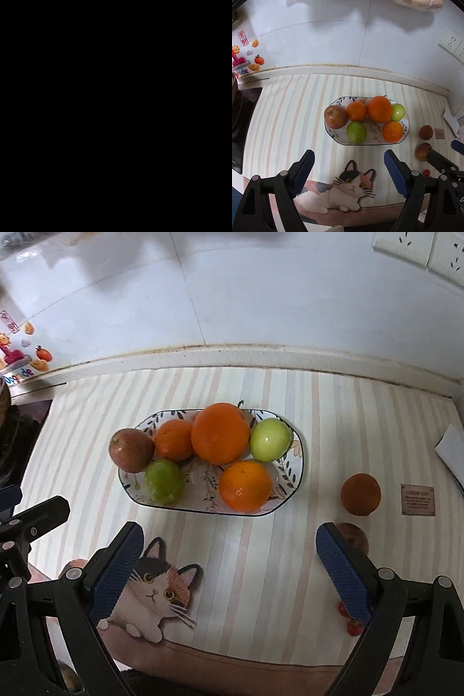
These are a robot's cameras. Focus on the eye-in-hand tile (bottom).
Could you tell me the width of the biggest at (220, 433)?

2.9 inches

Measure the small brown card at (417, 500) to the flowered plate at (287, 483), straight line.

8.6 inches

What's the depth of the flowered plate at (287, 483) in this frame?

11.8 inches

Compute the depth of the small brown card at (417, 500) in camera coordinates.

10.7 inches

